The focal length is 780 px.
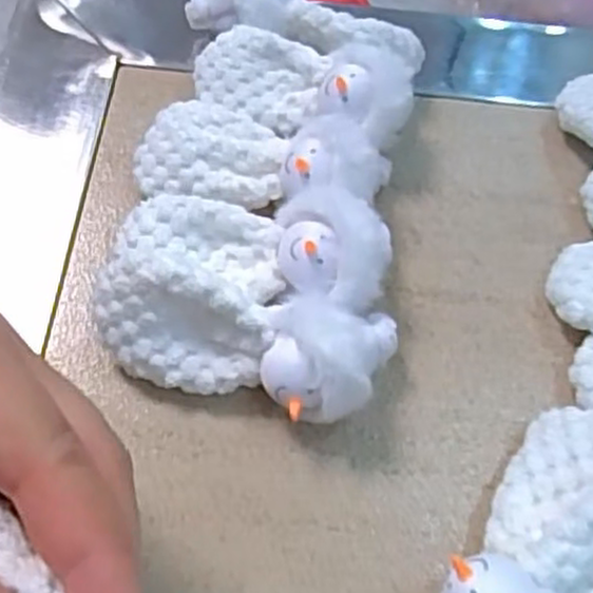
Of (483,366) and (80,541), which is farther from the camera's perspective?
(483,366)

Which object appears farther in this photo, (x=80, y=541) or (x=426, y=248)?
(x=426, y=248)

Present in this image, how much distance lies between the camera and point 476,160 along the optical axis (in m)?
0.307

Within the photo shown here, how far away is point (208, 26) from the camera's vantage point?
31.2 cm

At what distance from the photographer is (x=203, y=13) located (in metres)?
0.307

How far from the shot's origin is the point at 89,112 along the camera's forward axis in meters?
0.301

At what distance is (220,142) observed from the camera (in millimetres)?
272

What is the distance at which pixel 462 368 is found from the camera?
0.266 meters

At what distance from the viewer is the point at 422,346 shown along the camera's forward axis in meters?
0.270

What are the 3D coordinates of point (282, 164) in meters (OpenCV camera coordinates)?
(-0.005, -0.047, 0.270)

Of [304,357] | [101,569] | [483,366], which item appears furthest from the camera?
[483,366]

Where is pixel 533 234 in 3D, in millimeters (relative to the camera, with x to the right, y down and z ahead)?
(88, -24, 291)

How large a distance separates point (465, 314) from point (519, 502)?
0.067m

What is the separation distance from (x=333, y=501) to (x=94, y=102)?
17.6 cm

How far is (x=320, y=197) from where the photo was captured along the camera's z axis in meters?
0.253

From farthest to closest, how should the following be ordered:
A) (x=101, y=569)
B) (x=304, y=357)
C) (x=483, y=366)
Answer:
(x=483, y=366) > (x=304, y=357) > (x=101, y=569)

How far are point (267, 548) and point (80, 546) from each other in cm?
9.9

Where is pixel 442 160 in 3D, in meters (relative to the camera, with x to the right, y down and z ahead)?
(0.058, -0.054, 0.306)

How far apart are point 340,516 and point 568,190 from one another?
15.1cm

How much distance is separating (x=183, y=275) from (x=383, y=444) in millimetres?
83

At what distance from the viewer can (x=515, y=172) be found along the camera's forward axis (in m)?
0.305

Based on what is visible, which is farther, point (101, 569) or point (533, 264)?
point (533, 264)

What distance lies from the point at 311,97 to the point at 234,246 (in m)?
0.069
